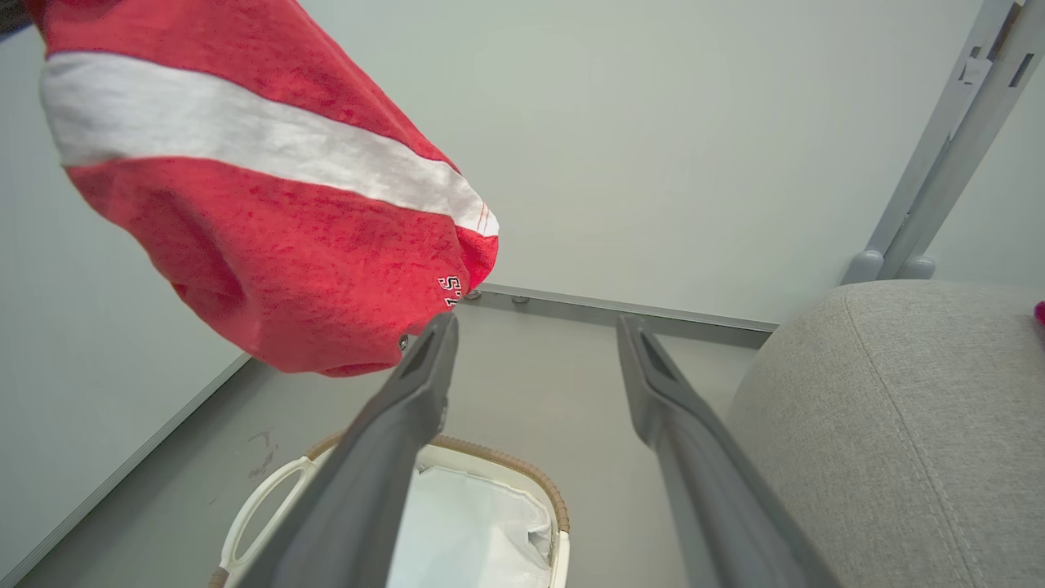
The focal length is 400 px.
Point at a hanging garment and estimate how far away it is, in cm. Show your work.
Position in the image: (270, 229)
Edges: (142, 247), (345, 52)
Span in pixels = √((345 - 142)² + (247 - 52)²) = 281 px
Physical span ≈ 10.8 cm
Depth = focal length · physical span / span in pixels = 400 · 10.8 / 281 = 15.4 cm
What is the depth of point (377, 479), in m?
0.067
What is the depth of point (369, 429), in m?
0.074
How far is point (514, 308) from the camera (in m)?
0.841
